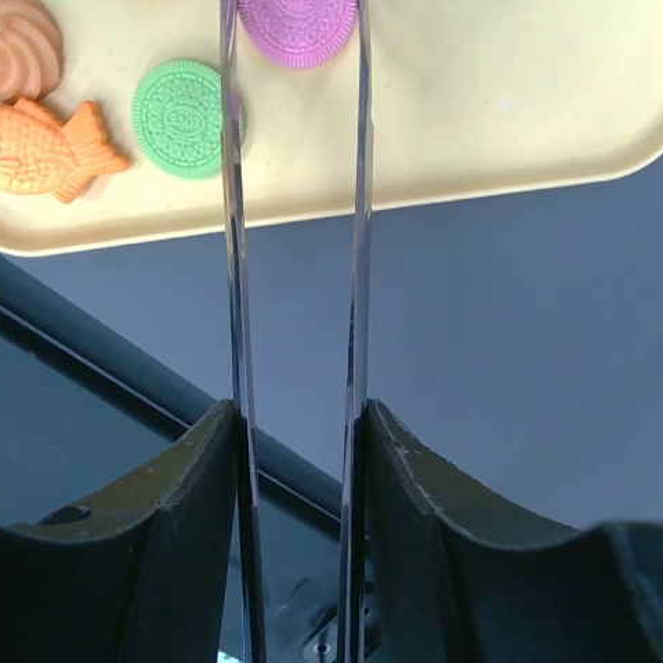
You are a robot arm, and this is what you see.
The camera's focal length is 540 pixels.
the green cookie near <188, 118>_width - 3.6 centimetres
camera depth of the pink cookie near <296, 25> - 19.9 centimetres
